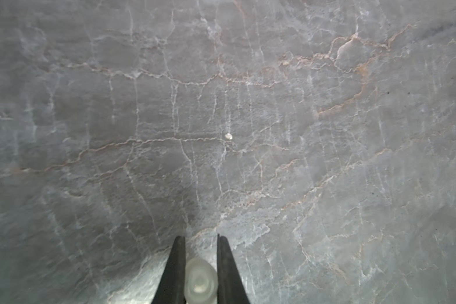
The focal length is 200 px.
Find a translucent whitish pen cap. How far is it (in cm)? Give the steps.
Location: (202, 283)
Opposite edges: (184, 283), (217, 285)
Size in the image = sqrt((217 - 184)^2 + (285 - 283)^2) = 33 px
Real size ≈ 1.1 cm
Depth = focal length * real size / size in the image = 200 * 1.1 / 33 = 6.7 cm
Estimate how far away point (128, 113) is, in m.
0.097
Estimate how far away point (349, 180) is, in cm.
15.9
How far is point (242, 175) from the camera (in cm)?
12.1
